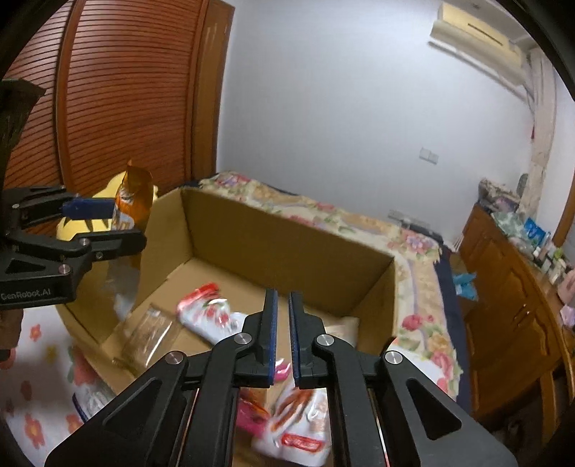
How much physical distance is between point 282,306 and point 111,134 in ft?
2.908

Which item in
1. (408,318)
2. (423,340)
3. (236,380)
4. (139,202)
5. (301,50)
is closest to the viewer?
(236,380)

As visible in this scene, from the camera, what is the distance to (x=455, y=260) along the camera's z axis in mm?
1384

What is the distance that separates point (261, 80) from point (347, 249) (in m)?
1.971

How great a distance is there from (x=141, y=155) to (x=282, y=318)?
93.6cm

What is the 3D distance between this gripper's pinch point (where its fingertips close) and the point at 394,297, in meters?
0.110

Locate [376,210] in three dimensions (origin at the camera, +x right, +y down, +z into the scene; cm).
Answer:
(84.2, -24.6, 182.5)

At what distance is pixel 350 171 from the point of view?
174.8cm

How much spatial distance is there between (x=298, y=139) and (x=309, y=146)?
122 mm

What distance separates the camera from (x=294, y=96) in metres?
1.584

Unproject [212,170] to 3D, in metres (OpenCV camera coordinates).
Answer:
(-0.710, -0.696, 2.131)

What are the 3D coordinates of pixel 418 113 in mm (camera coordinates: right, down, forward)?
(1054, -963, 1269)

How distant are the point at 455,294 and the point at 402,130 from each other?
4.209ft

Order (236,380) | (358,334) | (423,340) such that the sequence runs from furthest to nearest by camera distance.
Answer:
(423,340)
(358,334)
(236,380)

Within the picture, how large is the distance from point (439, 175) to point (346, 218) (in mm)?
1084

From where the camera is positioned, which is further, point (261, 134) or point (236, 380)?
point (261, 134)

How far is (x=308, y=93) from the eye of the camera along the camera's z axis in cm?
153.0

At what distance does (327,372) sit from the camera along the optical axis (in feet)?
0.221

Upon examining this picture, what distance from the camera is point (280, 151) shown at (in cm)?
189.4

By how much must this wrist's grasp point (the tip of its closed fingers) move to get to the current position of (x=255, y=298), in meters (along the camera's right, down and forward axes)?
(-0.038, 0.049, 0.176)

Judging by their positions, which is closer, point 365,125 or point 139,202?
point 139,202

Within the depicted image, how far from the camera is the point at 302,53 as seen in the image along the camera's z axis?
134.7 centimetres

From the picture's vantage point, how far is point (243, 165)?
83.01 inches

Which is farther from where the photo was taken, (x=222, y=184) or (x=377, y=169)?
(x=377, y=169)

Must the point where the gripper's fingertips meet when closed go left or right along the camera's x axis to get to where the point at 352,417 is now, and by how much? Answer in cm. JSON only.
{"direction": "right", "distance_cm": 1.8}

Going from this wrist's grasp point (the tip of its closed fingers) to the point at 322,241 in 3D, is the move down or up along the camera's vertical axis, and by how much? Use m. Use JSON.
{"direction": "up", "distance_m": 0.033}

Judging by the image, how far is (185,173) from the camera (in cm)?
112.8
